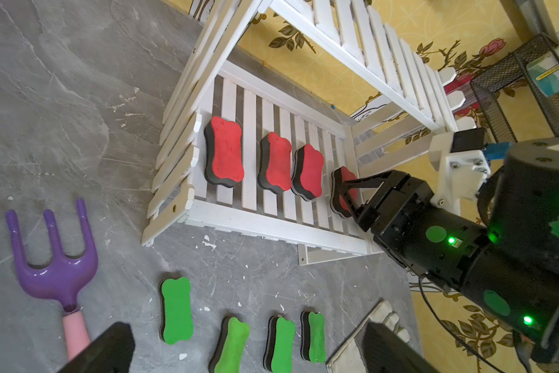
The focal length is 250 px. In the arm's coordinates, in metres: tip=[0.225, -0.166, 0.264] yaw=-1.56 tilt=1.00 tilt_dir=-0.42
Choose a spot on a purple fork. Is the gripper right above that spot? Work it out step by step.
Purple fork: at (57, 281)
Spot straight below the gripper: (127, 317)
Error right in the picture: about -0.079 m
Error up in the picture: about 0.035 m
Picture right, in the arm's axes = (cos(yaw), sin(yaw)) = (cos(-1.56), sin(-1.56)) = (0.011, -1.000)
Picture up, in the arm's axes = (-sin(yaw), cos(yaw)) = (1.000, 0.011)
Move = error right * picture right + error up * picture up = -0.079 * (0.011, -1.000) + 0.035 * (1.000, 0.011) = (0.034, 0.079) m
Goal = tip + move = (0.225, -0.166) + (0.034, 0.079) = (0.259, -0.087) m
Length of the move = sqrt(0.034^2 + 0.079^2) = 0.086 m
Lined up (within 0.02 m)? 0.086 >= 0.02, so no
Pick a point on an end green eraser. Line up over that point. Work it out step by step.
End green eraser: at (280, 335)
Spot straight below the gripper: (127, 317)
Error right in the picture: about 0.220 m
Error up in the picture: about -0.025 m
Picture right, in the arm's axes = (cos(yaw), sin(yaw)) = (cos(-1.56), sin(-1.56)) = (0.011, -1.000)
Picture up, in the arm's axes = (-sin(yaw), cos(yaw)) = (1.000, 0.011)
Move = error right * picture right + error up * picture up = 0.220 * (0.011, -1.000) + (-0.025) * (1.000, 0.011) = (-0.023, -0.220) m
Goal = tip + move = (0.225, -0.166) + (-0.023, -0.220) = (0.202, -0.386) m
Length of the move = sqrt((-0.023)^2 + (-0.220)^2) = 0.221 m
Lined up to begin with (within 0.02 m)? 0.221 >= 0.02, so no
